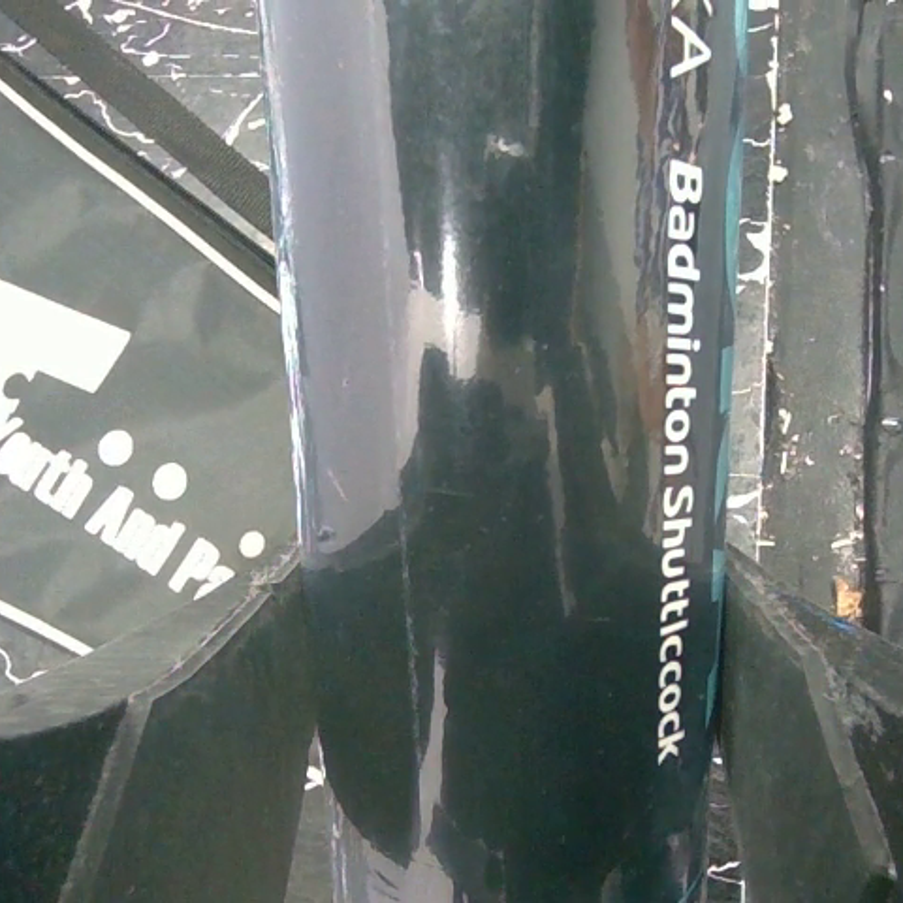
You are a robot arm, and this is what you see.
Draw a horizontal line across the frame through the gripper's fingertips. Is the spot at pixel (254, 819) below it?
Yes.
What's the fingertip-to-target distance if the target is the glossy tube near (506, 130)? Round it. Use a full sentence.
Measured from the fingertips, the glossy tube is 8 cm away.
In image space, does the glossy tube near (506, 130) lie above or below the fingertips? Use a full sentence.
The glossy tube near (506, 130) appears above the fingertips in the picture.
